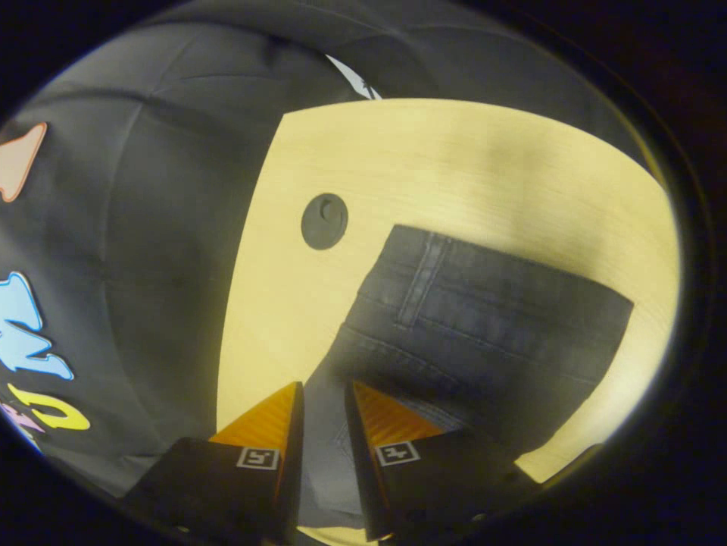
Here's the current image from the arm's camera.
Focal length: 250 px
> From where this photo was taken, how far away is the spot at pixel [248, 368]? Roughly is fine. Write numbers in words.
twenty-eight centimetres
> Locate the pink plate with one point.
not in view
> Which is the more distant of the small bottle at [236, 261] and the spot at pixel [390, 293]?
not in view
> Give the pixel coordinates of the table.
[438, 167]
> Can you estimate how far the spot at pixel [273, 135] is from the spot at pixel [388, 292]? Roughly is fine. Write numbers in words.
forty-two centimetres
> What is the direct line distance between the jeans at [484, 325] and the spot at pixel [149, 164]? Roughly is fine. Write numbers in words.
forty-seven centimetres
